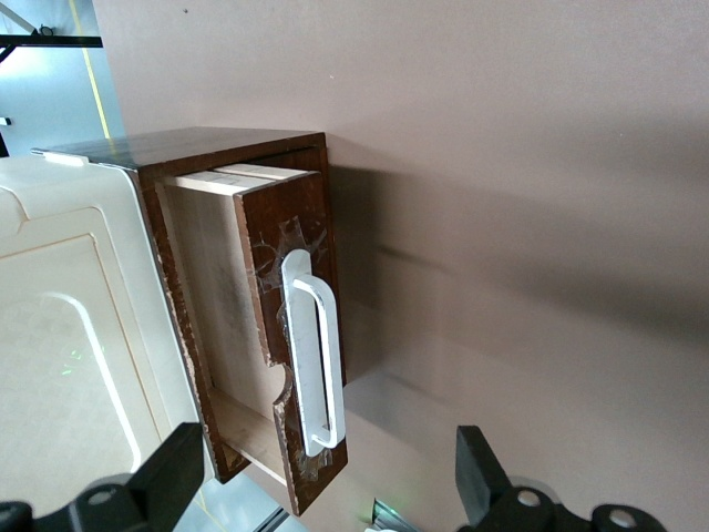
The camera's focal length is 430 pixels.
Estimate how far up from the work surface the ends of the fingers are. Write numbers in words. two hundred sixty-eight millimetres
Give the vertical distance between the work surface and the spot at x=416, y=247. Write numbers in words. zero millimetres
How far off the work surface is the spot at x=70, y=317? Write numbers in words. two hundred eighty-three millimetres
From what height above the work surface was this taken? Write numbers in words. three hundred fifty-one millimetres
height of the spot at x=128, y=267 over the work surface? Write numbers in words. two hundred thirty-three millimetres
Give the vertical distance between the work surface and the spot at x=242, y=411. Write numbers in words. one hundred forty-seven millimetres
